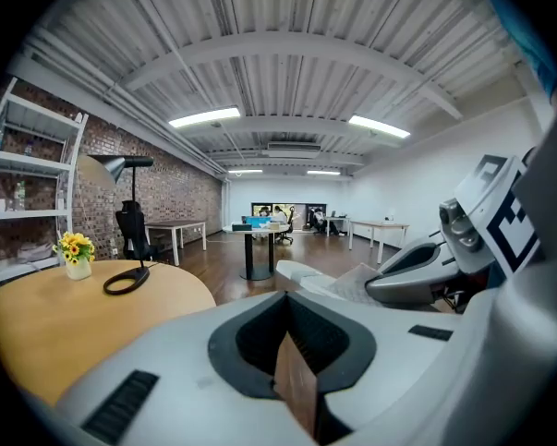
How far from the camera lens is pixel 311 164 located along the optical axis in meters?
5.567

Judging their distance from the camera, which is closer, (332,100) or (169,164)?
(332,100)

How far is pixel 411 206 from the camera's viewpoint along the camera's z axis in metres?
2.598

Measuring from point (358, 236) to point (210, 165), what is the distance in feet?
20.658

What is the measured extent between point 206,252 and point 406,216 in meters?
5.065

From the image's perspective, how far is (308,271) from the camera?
0.745 feet

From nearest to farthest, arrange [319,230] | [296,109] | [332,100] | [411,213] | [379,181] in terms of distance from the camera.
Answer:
[332,100], [296,109], [411,213], [379,181], [319,230]

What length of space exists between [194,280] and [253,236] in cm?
459.3

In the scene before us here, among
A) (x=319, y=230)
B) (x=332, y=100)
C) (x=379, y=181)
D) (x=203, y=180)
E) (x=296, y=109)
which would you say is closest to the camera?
(x=332, y=100)

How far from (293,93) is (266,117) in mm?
820

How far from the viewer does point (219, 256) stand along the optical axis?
2989 millimetres

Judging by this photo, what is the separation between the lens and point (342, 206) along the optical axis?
19.894ft

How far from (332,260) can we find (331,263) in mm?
177

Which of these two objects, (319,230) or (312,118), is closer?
(312,118)

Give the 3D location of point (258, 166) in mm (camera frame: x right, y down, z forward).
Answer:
(-873, -2405, 5674)

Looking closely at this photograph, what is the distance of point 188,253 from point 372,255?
4.377 meters

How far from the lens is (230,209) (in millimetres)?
6109

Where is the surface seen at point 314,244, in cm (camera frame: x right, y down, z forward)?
(110.9, 65.9, 420.7)

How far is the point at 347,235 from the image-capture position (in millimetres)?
5602

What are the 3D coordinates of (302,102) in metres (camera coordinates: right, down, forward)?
(0.437, -2.255, 2.078)

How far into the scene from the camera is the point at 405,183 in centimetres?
270.6

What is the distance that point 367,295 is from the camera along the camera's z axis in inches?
5.32

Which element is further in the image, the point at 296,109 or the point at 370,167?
the point at 370,167
